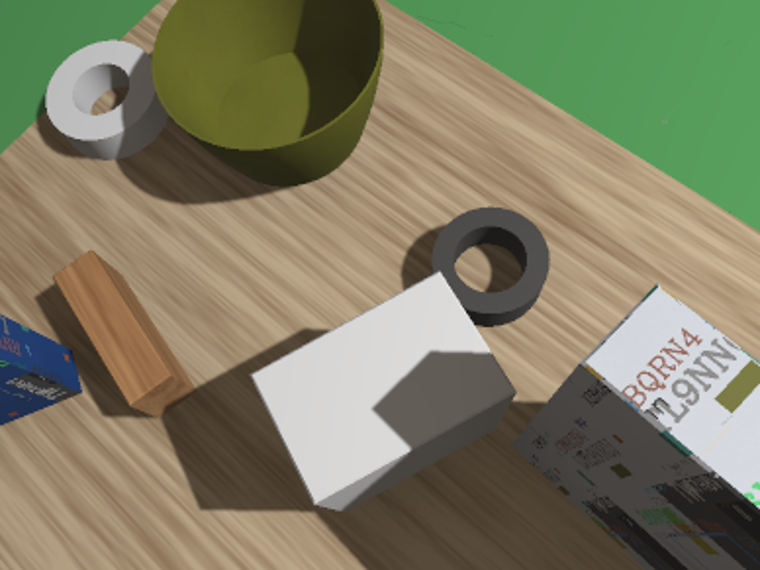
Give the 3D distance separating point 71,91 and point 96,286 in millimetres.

125

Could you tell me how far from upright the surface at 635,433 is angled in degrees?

0

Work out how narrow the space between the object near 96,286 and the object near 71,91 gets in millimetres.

69

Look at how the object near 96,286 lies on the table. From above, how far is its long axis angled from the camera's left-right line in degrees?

54

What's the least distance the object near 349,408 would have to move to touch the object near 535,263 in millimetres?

12

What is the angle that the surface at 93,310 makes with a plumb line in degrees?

90

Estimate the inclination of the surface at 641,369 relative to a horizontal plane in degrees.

0

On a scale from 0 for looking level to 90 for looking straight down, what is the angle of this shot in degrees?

68

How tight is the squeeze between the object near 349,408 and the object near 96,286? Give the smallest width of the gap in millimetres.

49

